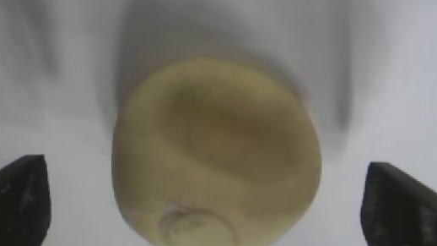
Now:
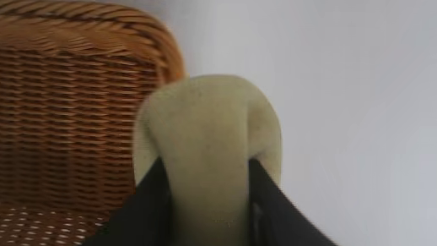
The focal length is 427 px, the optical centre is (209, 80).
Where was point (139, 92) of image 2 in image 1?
out of view
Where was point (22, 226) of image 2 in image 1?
out of view
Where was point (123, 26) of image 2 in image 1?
out of view
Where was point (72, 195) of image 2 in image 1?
out of view
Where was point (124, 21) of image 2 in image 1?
out of view
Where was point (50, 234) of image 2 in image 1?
out of view
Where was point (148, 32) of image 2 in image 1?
out of view
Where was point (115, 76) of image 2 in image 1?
out of view
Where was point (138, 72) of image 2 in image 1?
out of view
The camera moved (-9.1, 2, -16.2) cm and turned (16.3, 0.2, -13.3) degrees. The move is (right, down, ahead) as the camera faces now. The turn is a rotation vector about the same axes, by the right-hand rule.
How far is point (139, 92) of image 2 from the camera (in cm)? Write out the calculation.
Same point in image 1: out of view, so can't triangulate
Depth by eye ≈ 30.7 cm
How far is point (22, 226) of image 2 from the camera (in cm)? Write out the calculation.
Same point in image 1: out of view, so can't triangulate
Depth by eye ≈ 31.4 cm
